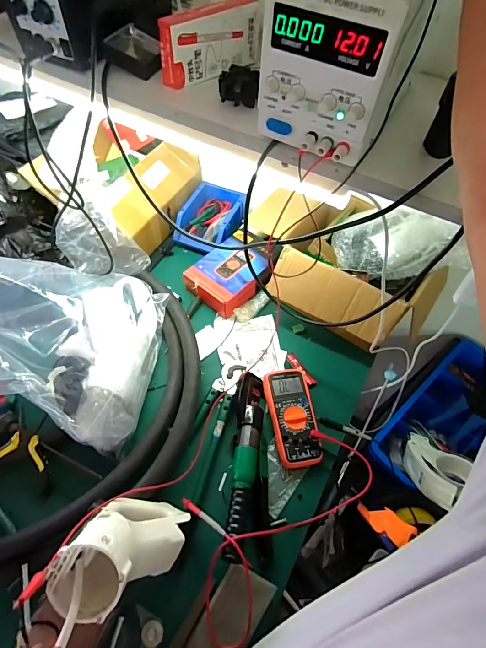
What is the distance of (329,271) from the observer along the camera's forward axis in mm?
650

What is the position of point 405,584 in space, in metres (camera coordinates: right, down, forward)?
(0.100, 0.160, 0.222)

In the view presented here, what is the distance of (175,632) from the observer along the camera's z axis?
1.676 feet

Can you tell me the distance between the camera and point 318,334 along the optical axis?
2.576 ft

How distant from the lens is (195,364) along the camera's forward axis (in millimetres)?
686

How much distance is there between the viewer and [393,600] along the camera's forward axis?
8.67 inches

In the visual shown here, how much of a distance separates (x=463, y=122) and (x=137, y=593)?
0.67m

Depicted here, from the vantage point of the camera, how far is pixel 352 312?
67.8 cm

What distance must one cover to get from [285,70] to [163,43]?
0.651 feet

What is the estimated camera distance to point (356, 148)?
38.8cm

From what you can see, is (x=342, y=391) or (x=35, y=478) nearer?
(x=35, y=478)

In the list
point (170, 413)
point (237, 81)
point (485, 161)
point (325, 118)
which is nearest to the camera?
point (485, 161)

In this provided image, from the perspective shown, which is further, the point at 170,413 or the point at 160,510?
the point at 170,413

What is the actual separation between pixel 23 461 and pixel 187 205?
2.106ft

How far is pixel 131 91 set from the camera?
499 mm

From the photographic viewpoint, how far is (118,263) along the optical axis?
815mm

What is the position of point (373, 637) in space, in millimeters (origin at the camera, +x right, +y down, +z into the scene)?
(77, 185, 212)

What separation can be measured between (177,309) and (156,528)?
1.352 ft

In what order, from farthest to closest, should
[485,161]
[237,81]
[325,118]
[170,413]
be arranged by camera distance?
1. [170,413]
2. [237,81]
3. [325,118]
4. [485,161]

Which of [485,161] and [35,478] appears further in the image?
[35,478]

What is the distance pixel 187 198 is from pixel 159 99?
0.41 metres

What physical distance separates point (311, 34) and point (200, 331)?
55.6cm

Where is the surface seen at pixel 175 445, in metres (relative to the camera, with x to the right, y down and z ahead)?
(-0.114, 0.207, 0.611)
